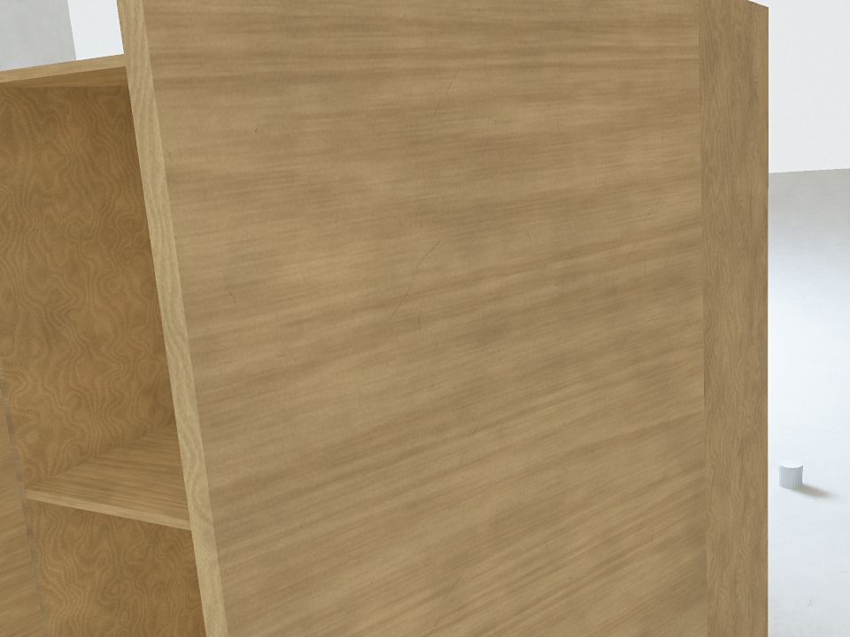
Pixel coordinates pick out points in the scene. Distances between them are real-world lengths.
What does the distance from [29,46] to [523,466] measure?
609.8cm

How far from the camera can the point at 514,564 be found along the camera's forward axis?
1.008 feet

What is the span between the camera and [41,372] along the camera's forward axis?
0.611m

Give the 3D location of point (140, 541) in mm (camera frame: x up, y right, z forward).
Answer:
(-166, -211, 693)

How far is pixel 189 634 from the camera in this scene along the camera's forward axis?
2.439ft

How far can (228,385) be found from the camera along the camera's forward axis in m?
0.232

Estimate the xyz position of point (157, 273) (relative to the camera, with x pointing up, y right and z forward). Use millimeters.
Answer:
(11, -66, 230)

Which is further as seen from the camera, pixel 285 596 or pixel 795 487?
pixel 795 487

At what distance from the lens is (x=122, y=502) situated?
56.9 cm

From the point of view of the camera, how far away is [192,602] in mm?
745

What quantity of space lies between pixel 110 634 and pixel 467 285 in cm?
51.6

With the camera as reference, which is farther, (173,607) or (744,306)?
(173,607)

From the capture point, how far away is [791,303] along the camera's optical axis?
2.103m

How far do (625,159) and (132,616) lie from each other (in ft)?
1.773

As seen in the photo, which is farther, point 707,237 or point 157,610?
point 157,610

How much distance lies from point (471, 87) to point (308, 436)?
0.110 metres

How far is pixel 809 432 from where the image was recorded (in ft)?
4.338
